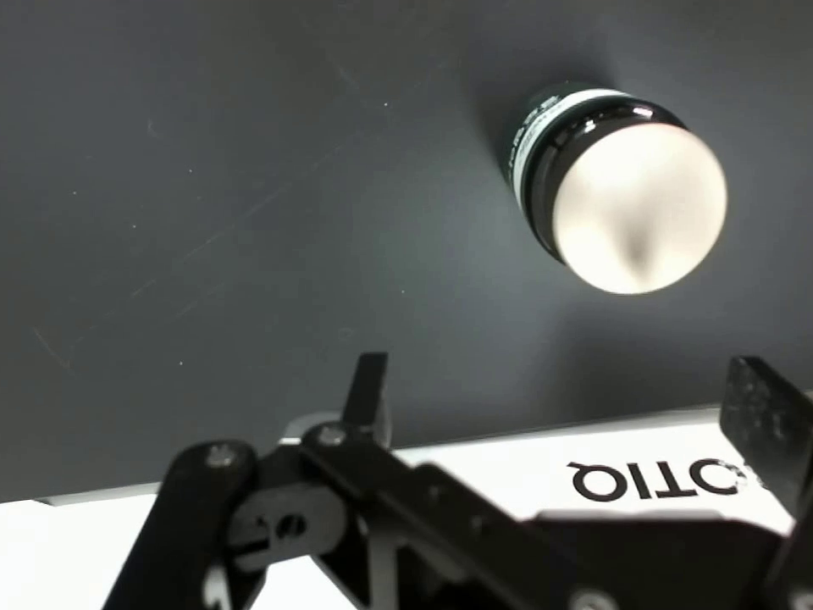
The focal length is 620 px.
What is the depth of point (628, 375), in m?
0.352
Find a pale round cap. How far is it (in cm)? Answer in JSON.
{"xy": [642, 191], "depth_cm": 18.9}
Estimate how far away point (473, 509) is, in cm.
8.8
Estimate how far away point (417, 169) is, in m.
0.302
